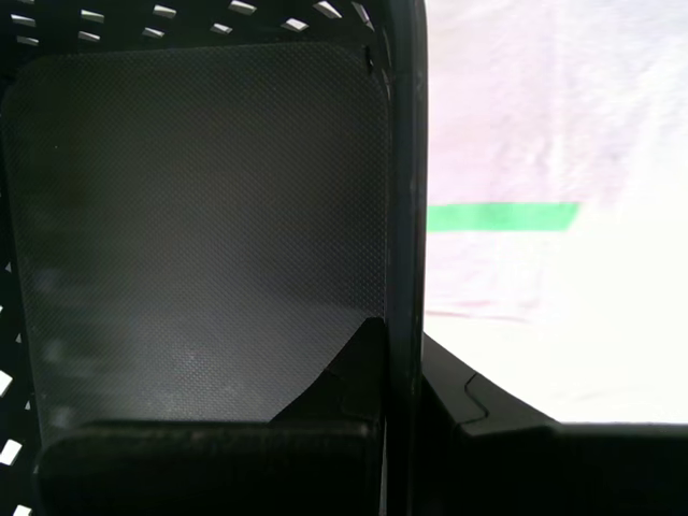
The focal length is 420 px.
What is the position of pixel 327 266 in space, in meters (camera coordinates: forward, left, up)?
(0.162, 0.009, -0.002)

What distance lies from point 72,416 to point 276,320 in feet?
0.391

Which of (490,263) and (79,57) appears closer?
(79,57)

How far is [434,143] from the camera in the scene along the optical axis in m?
0.288

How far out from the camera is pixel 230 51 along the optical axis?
0.524 feet

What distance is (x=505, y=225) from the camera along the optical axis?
0.286 m

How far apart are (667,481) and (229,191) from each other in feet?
0.525

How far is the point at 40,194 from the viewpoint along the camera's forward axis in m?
0.187

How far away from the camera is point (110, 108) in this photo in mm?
174

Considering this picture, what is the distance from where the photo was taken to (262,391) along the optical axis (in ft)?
0.579

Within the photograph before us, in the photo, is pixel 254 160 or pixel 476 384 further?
pixel 254 160

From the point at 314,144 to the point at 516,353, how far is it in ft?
0.727

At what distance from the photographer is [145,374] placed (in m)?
0.188

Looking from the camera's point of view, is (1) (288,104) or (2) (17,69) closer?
(1) (288,104)

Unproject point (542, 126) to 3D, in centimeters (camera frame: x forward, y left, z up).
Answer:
(27.2, -12.6, 8.9)

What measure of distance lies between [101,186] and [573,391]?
31.6cm

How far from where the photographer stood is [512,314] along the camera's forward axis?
0.294 meters

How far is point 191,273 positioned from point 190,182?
0.126 feet

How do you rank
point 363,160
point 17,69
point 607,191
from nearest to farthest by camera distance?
point 363,160 → point 17,69 → point 607,191

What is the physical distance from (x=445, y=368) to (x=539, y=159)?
24.4 centimetres

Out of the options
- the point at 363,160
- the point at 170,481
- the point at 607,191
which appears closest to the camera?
the point at 170,481

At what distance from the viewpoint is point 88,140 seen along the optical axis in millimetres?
179

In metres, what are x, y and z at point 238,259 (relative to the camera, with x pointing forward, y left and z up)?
(0.171, 0.046, 0.001)
